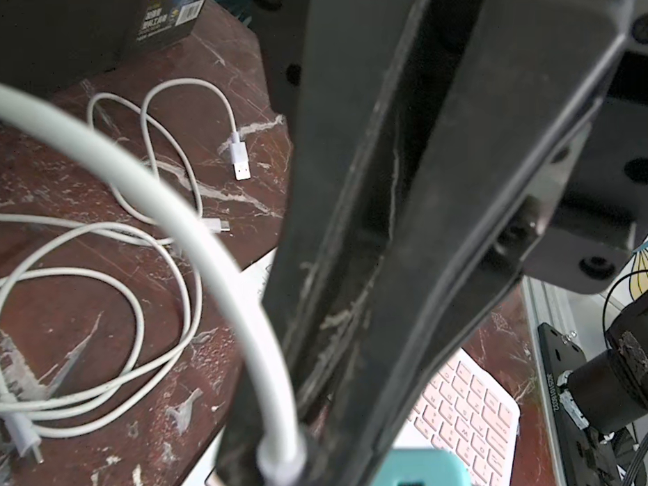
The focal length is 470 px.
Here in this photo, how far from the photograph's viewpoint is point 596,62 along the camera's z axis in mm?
65

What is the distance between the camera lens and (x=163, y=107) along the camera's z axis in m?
0.405

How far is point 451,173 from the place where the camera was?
0.212ft

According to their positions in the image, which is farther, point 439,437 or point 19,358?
point 439,437

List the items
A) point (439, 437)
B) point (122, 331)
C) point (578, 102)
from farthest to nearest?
point (439, 437), point (122, 331), point (578, 102)

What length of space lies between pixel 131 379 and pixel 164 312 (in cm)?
4.4

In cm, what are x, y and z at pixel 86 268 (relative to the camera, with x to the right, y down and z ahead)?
(-13.3, 1.4, 27.5)

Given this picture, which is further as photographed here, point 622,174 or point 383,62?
point 622,174

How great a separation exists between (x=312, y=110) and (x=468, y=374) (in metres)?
0.379

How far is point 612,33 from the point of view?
0.065 metres

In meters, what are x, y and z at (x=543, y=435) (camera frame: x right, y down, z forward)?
(0.204, 0.167, 0.420)

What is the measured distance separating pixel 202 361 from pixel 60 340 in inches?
2.86

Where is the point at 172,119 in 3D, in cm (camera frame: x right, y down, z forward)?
(-12.5, -9.7, 40.1)

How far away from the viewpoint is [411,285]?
2.43 inches

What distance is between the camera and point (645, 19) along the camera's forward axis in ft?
0.262

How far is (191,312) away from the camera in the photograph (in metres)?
0.296

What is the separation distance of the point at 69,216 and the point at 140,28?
0.552 feet

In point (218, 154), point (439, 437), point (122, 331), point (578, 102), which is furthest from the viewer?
point (218, 154)

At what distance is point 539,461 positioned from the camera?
0.392m

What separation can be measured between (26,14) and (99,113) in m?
0.112

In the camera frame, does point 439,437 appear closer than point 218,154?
Yes

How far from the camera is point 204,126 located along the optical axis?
0.420 meters
